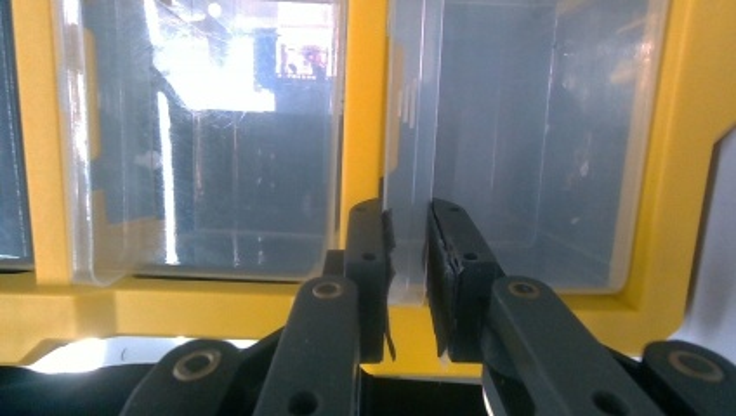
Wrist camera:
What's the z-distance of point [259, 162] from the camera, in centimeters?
11.7 cm.
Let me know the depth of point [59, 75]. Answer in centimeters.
9.7 cm.
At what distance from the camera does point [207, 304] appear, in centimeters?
10.4 cm.
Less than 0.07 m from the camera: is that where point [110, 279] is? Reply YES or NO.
NO.
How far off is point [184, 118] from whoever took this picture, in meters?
0.114 m.
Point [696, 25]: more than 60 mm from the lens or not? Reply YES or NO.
YES.
